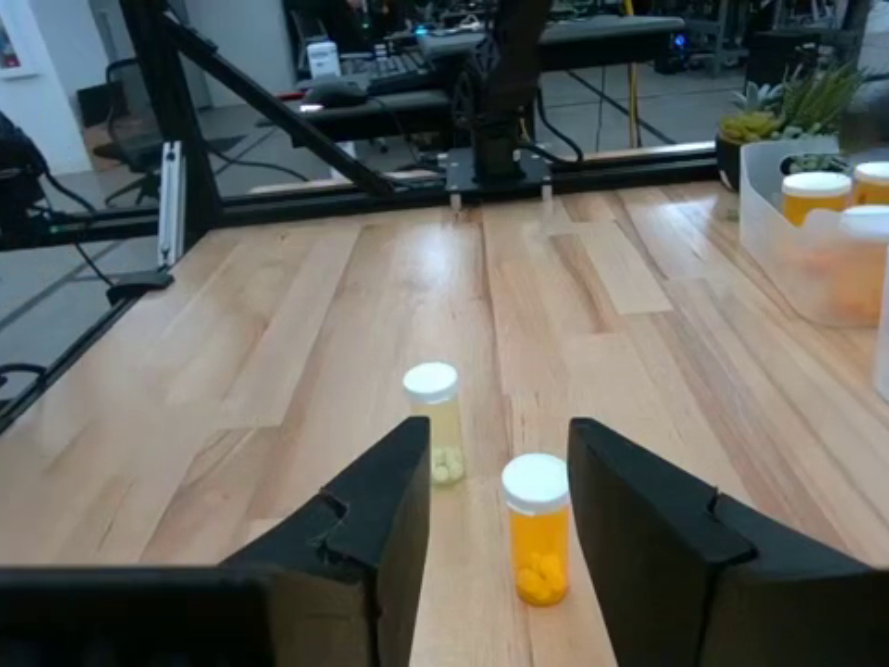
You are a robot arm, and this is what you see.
depth from camera, the small medicine bottle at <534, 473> vs the cap at <871, 223>: closer
The cap at <871, 223> lies, in relation to the small medicine bottle, on the right side of it in the image.
For the cap at <871, 223> versus the small medicine bottle in the camera frame, the vertical direction is up.
